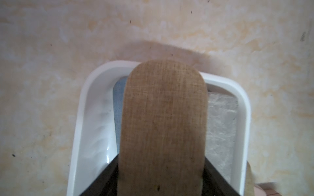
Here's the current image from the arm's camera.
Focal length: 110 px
Estimate the distance from the camera to the light blue case seen at (118, 109). In centimeters, please.

Its depth is about 17.8 centimeters.

camera to the spot at pixel (51, 146) distance pls
In centimeters, please.

The depth is 19.7 centimeters.

Can you estimate how far the light blue case seen at (118, 109) is from the spot at pixel (281, 110)? In centimeters, please.

It's about 37.9 centimeters.

Ranking the spot at pixel (140, 124) and the spot at pixel (108, 64) by distance from the camera, which comes out farther?

The spot at pixel (108, 64) is the farther one.

Checking: how far is the spot at pixel (281, 110) from my camera right now? In centimeters, please.

27.0 centimeters.

Distance of the spot at pixel (156, 137) from camera < 10 centimeters? Return a boolean.

True

Please tell me the depth of the spot at pixel (77, 130) as seen from the camera. In centimeters, please.

Looks like 13.8 centimeters.

